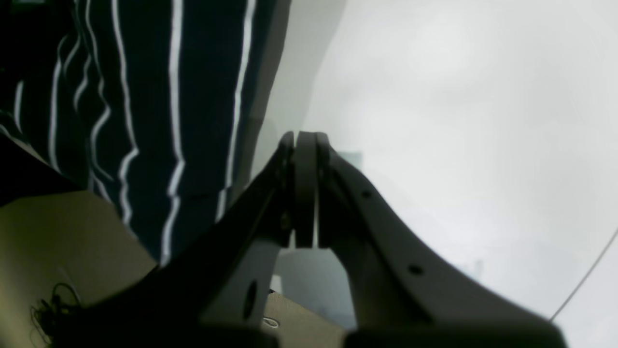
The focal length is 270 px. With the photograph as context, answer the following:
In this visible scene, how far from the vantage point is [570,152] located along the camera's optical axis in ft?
0.421

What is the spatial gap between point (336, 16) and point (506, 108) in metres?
0.099

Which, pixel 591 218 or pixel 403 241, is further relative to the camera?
pixel 591 218

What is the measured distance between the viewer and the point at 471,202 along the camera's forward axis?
5.75 inches

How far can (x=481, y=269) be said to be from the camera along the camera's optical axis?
0.154m

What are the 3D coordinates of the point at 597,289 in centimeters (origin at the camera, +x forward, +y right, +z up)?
(13.9, 15.5, -6.2)

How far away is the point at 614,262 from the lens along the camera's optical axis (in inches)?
5.27

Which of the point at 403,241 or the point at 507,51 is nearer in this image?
the point at 403,241

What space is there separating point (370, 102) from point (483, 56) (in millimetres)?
57

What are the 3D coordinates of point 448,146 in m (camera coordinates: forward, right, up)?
(0.142, 0.075, 0.015)

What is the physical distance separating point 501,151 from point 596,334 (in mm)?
120

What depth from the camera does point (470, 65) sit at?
131 millimetres

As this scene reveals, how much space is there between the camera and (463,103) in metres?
0.136

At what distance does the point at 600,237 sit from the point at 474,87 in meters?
0.101

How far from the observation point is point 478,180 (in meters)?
0.142

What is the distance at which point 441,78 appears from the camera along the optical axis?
5.34 inches

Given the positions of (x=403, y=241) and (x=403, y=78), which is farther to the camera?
(x=403, y=78)

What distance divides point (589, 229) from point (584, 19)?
0.335 feet

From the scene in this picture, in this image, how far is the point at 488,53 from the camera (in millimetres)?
128

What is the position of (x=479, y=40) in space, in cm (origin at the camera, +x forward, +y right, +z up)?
(12.8, 8.3, 6.5)
